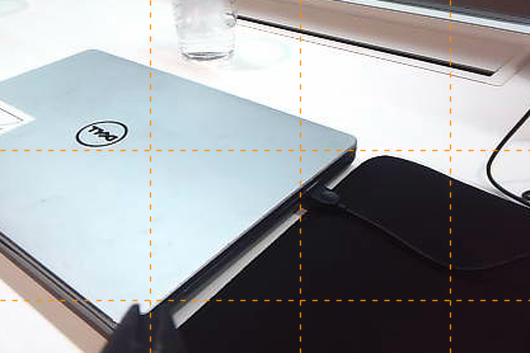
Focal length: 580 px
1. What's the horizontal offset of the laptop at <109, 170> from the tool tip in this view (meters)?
Approximately 0.064 metres to the left.
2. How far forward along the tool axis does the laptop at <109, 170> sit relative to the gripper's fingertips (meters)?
0.258 metres more.
